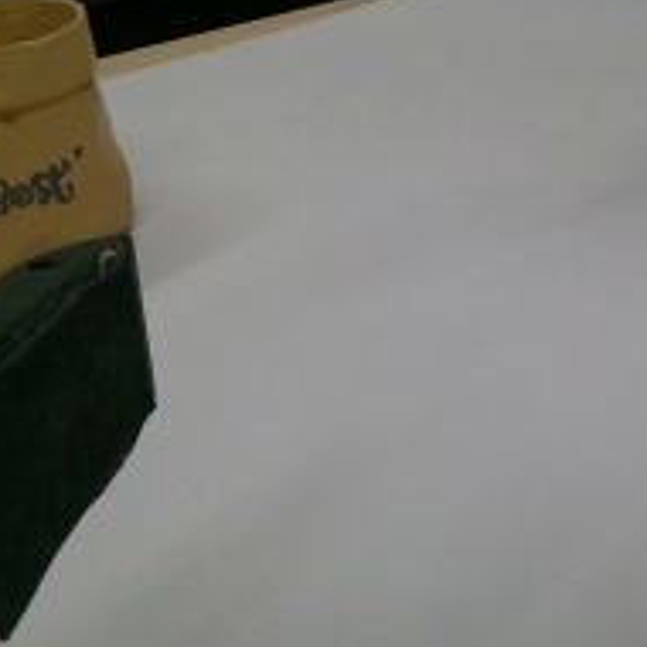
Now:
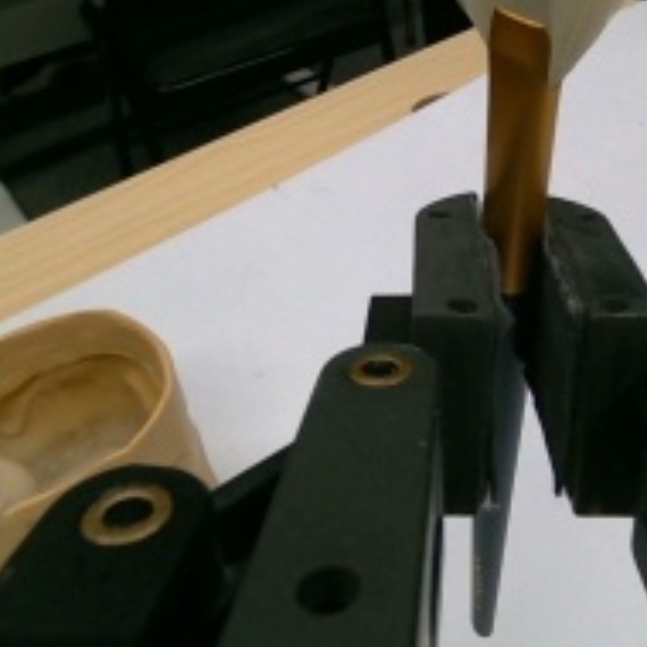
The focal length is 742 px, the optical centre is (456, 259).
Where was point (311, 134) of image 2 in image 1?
[249, 38]
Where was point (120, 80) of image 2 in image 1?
hidden
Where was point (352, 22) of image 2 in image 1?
hidden
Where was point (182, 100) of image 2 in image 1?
hidden
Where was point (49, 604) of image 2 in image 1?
on the gripper
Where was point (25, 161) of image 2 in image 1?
out of view
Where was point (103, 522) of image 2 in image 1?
on the gripper
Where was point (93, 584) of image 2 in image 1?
on the gripper
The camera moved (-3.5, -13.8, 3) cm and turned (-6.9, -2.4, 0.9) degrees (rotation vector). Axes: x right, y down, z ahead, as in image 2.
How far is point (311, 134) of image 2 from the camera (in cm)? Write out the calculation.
In image 1: (249, 38)
Lens distortion: small
Without the rotation = (249, 38) rotated by (6.9, 2.4, -0.9) degrees = (270, -57)
Shift in y = -57 - 134 = -191 px
Pixels from centre = -57 - 259 = -316 px
Depth = (focal length × move down - pixels from centre × move ahead) / shift = (742 × (-13.8) - (-316) × 3) / (-191) = (-10239.6 - (-948)) / (-191) = -9291.6 / (-191) = 48.6 cm
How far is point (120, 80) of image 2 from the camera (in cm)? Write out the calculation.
In image 1: hidden, so can't triangulate
Depth by eye ≈ 108.4 cm
